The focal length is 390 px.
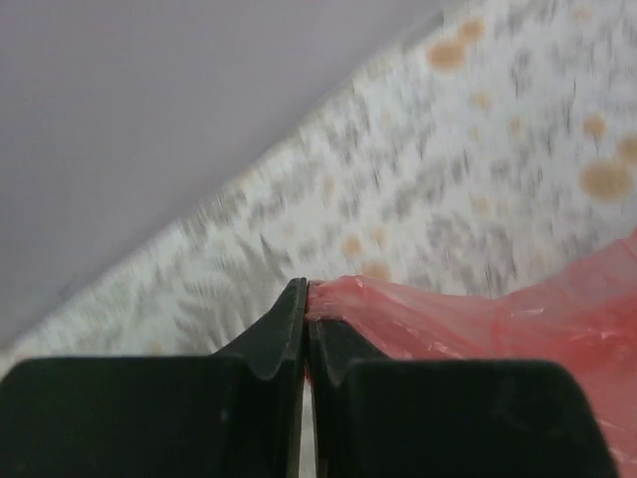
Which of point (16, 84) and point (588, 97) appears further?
point (588, 97)

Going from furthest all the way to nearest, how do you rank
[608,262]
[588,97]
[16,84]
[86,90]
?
1. [588,97]
2. [608,262]
3. [86,90]
4. [16,84]

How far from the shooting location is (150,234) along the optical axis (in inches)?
17.12

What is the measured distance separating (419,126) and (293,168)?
0.455ft

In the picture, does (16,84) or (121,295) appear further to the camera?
(121,295)

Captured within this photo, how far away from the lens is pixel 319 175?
41.2cm

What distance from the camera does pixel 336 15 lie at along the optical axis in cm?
36.6

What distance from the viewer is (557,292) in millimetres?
320

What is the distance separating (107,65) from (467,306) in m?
0.342

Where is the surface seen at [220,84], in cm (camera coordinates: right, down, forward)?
(-8.1, -14.2, 35.0)

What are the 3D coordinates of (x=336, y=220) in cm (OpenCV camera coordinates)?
(2.6, -2.2, 39.3)

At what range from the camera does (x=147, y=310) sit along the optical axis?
41.1 cm

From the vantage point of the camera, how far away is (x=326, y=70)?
414 mm

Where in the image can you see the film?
(478, 319)

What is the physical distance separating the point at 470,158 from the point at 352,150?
4.61 inches

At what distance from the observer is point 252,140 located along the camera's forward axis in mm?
426

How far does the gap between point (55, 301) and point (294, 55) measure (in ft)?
1.211

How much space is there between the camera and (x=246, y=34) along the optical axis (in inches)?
12.86
